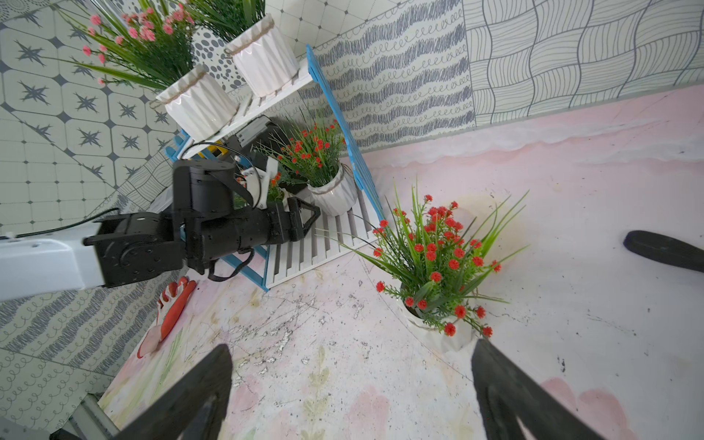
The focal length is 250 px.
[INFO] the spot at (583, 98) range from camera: 0.472 metres.
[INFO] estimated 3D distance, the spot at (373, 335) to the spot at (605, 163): 0.429 metres.
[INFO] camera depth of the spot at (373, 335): 0.373 metres.
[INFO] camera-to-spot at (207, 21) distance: 0.342 metres.
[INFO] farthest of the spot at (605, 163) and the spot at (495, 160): The spot at (495, 160).
